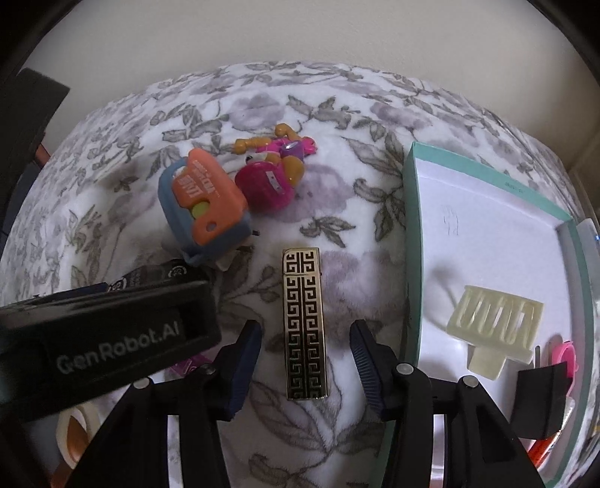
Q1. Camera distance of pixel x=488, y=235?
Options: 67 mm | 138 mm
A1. 138 mm

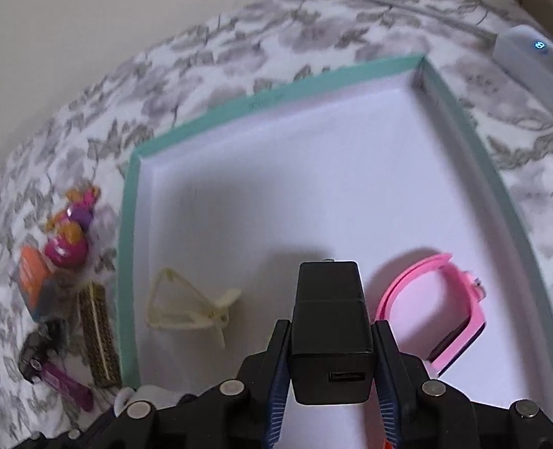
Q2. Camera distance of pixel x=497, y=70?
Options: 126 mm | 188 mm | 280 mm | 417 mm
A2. 188 mm

